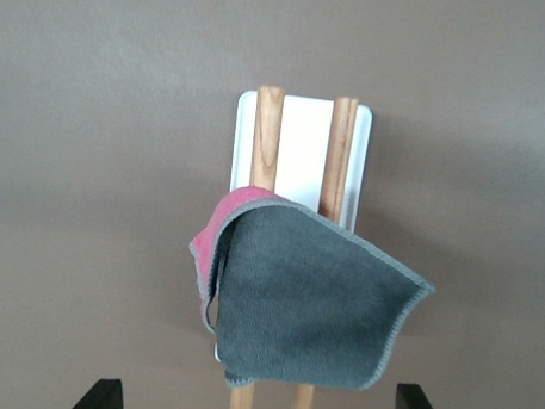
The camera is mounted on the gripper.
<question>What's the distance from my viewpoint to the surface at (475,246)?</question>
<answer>Approx. 386 mm.</answer>
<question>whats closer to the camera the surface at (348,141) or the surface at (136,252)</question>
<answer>The surface at (348,141).</answer>
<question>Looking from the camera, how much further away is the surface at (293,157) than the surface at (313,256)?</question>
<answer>Approx. 105 mm.</answer>
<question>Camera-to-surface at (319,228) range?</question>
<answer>Approx. 260 mm.</answer>
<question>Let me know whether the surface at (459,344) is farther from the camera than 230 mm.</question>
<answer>Yes.</answer>
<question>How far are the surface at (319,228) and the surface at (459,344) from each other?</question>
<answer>Approx. 231 mm.</answer>
